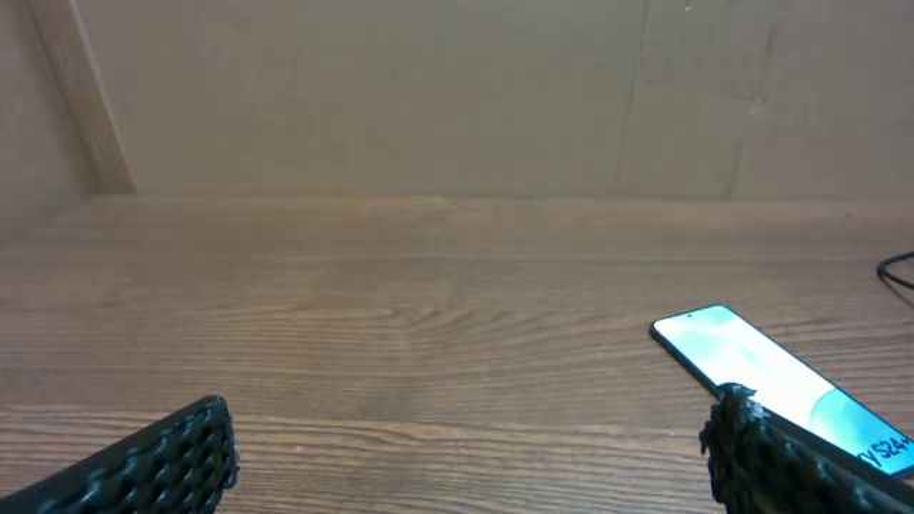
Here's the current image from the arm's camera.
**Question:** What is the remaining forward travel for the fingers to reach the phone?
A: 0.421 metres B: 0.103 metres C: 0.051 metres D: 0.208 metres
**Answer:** D

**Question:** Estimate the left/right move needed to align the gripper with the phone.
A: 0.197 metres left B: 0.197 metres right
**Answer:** B

